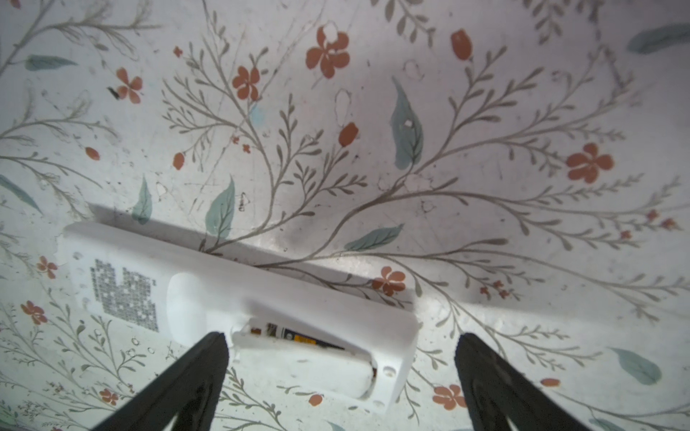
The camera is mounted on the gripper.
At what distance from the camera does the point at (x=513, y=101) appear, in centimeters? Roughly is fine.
Depth: 9 centimeters.
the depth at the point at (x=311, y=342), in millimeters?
Looks like 104 millimeters.
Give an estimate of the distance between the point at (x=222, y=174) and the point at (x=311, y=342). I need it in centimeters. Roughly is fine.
About 8 centimeters.
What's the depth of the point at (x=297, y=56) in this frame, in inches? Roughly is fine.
Roughly 4 inches from the viewpoint.
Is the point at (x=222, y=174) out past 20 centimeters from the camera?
No
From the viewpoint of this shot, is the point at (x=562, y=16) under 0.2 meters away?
Yes
